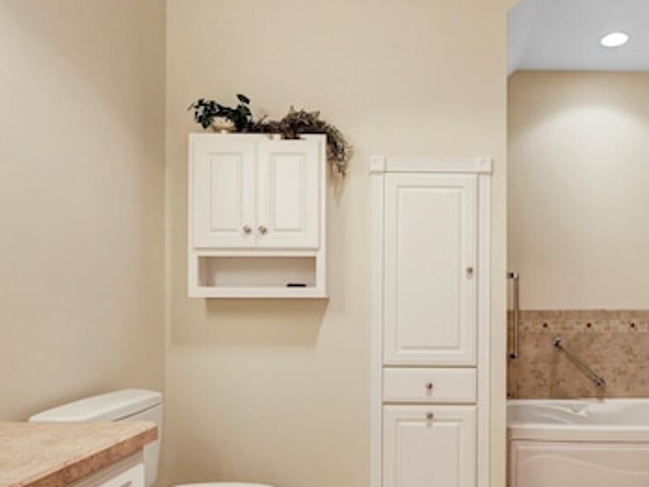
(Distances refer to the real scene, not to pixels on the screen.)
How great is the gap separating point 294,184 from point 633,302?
2503 mm

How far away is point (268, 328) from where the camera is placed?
9.72ft

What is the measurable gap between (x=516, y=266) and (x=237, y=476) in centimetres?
221

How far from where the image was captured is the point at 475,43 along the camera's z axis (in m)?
2.93

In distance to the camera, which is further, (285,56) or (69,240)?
(285,56)

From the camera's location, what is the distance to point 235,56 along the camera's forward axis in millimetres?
3105

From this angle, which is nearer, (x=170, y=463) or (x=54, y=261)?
(x=54, y=261)

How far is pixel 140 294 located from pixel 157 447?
0.66m

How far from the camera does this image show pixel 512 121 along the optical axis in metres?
4.08

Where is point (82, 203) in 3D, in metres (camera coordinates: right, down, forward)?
(-0.82, -0.13, 2.36)

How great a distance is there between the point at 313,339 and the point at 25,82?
1.50 m

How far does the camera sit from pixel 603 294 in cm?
390

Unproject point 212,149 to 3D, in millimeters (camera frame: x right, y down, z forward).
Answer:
(-468, -401, 2890)

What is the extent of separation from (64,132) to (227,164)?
2.43ft

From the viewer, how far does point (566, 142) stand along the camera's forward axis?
4018 millimetres

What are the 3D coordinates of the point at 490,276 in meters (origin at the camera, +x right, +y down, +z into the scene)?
(0.77, 0.15, 2.79)

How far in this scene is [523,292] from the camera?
3.97 meters

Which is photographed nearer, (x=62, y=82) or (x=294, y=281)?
(x=62, y=82)

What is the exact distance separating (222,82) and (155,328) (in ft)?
3.86

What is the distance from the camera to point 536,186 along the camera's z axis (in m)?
4.03

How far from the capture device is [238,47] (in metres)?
3.11
